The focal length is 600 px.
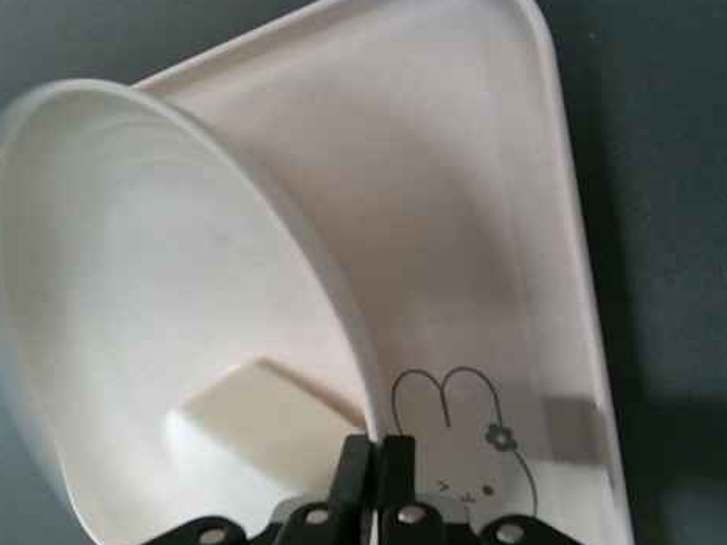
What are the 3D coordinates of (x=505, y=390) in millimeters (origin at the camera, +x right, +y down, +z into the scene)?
(44, 37, 184)

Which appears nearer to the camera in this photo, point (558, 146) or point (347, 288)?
point (558, 146)

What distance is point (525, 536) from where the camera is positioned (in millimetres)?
107

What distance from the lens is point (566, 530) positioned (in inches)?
7.16

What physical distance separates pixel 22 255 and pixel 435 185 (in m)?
0.162

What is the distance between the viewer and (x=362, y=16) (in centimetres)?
18.6

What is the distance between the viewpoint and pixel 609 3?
0.148 meters

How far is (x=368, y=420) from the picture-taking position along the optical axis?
158 mm

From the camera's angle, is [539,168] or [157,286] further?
[157,286]

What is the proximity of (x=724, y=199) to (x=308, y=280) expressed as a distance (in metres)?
0.121

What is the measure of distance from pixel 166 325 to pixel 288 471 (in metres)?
0.091

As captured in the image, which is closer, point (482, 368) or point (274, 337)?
point (482, 368)

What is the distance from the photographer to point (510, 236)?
173mm

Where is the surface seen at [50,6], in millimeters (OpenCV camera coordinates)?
(-144, -123, 285)

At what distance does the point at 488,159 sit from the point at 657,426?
0.089 m

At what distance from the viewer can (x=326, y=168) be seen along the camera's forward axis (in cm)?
20.6

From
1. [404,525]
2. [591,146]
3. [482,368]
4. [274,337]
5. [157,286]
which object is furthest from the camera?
[157,286]

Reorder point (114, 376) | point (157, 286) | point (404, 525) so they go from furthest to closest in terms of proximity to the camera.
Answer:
point (114, 376) → point (157, 286) → point (404, 525)

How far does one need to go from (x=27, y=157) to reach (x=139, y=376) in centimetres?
9.9

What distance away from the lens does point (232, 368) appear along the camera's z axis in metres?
0.229

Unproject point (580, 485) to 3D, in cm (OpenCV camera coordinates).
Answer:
(6.5, 6.4, 17.6)

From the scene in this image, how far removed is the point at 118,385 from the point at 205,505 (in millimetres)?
91

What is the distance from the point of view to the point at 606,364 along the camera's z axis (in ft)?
0.547
